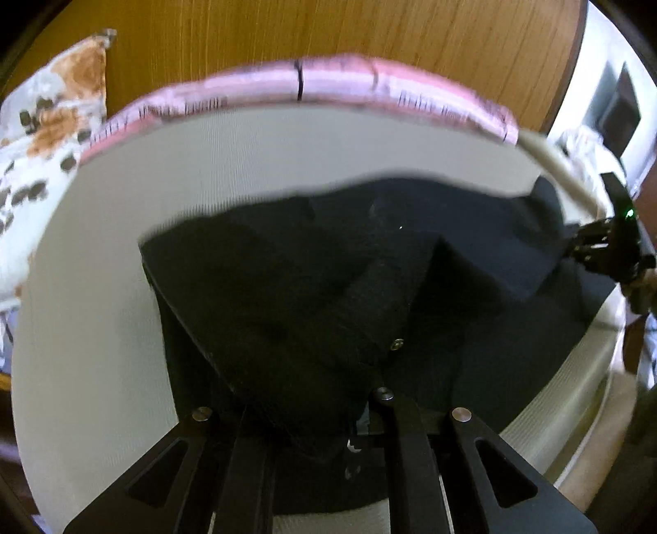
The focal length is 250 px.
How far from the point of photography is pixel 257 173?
255 mm

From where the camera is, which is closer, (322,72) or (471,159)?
(322,72)

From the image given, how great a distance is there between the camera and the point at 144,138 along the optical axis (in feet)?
0.930

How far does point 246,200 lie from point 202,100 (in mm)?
257

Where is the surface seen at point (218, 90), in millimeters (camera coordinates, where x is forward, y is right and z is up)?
(298, -179, 303)

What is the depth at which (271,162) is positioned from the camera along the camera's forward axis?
269 millimetres

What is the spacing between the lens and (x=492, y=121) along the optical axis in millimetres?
480

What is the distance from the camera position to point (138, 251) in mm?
178

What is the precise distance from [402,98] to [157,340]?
52.5 centimetres

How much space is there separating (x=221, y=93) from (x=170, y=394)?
418 mm

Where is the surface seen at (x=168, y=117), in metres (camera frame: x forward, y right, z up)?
(0.295, -0.266, 0.266)

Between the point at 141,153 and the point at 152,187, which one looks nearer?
the point at 152,187

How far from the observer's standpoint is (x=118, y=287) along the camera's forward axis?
0.511ft

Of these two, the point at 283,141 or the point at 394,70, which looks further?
the point at 394,70

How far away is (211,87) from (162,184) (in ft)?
0.693

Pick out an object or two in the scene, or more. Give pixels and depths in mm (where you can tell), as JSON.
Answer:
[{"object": "bed", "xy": [103, 287]}, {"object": "floral pillow", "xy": [49, 111]}, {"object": "wooden headboard", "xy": [329, 33]}, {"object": "black pants", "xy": [329, 287]}, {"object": "pink striped pillow", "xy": [329, 81], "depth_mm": 341}]

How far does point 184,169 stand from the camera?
0.246 meters

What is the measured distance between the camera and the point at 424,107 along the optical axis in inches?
16.03
